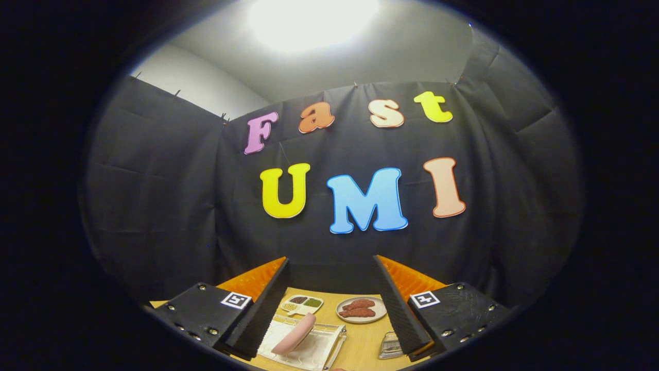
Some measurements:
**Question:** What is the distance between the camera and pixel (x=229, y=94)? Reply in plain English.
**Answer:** Looking through the camera, pixel (x=229, y=94) is about 142.5 centimeters away.

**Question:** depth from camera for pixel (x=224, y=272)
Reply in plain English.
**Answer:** The camera sees pixel (x=224, y=272) at a depth of 88.8 centimeters.

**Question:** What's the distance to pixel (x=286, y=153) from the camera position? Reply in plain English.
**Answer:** From where the picture was taken, pixel (x=286, y=153) is about 93.3 centimeters away.

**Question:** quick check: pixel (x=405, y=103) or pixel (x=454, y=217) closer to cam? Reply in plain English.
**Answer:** In the comparison between pixel (x=405, y=103) and pixel (x=454, y=217), the closer to the camera is pixel (x=454, y=217).

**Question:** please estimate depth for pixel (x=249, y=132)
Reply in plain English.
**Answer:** The picture puts pixel (x=249, y=132) at a depth of 106.2 centimeters.

